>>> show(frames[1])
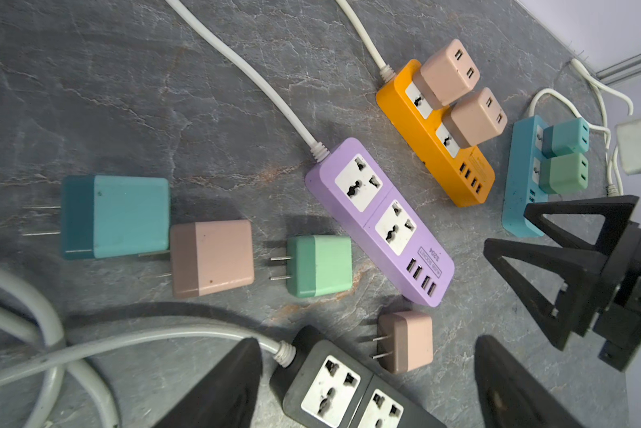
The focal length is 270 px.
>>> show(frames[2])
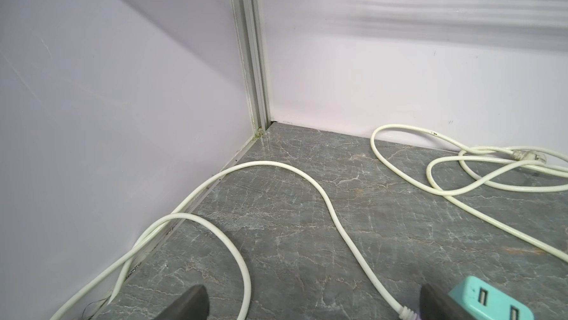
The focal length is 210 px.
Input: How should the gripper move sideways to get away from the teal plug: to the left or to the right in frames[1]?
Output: right
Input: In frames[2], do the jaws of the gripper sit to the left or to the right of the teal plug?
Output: left
